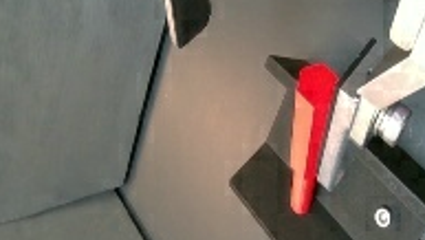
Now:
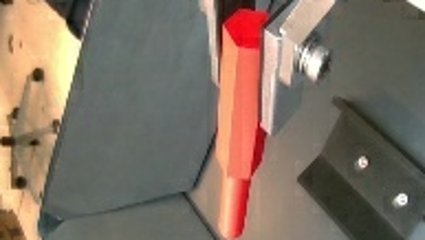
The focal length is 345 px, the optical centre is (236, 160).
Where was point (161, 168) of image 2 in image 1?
[81, 161]
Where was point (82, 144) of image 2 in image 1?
out of view
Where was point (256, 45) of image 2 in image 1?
moved
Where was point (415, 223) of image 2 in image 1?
out of view
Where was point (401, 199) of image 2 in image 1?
[381, 217]
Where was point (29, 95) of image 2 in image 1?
hidden
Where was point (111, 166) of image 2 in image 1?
[18, 163]
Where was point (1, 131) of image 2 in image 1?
hidden
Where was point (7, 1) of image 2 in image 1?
out of view
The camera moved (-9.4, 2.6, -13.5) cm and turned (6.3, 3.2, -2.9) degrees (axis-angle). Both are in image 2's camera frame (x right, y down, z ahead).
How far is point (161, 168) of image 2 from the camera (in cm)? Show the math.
Match in image 1: (81, 161)
Lens distortion: small
Corrected for the turn = (81, 161) rotated by (-6.3, -3.2, 2.9) degrees = (56, 191)
Shift in x = 56 - 161 = -105 px
Pixels from centre = 56 - 236 = -180 px
Depth = (focal length × move right - pixels from centre × move ahead) / shift = (345 × (-9.4) - (-180) × (-13.5)) / (-105) = (-3243 - 2430) / (-105) = -5673 / (-105) = 54.0 cm
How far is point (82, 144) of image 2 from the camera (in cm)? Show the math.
Match in image 1: out of view, so can't triangulate
Depth by eye ≈ 51.6 cm
